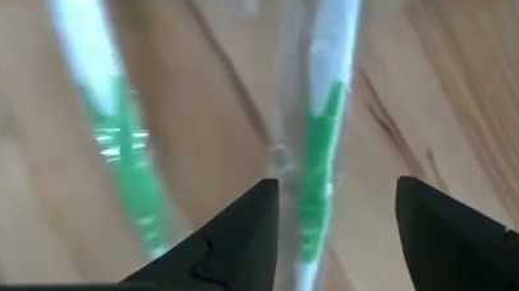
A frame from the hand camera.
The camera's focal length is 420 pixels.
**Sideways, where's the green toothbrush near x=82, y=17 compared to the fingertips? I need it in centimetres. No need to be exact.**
left by 8 cm

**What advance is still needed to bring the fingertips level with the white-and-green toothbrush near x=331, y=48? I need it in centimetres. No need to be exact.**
approximately 3 cm

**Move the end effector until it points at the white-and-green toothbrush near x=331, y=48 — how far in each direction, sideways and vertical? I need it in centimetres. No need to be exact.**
left by 0 cm and up by 3 cm

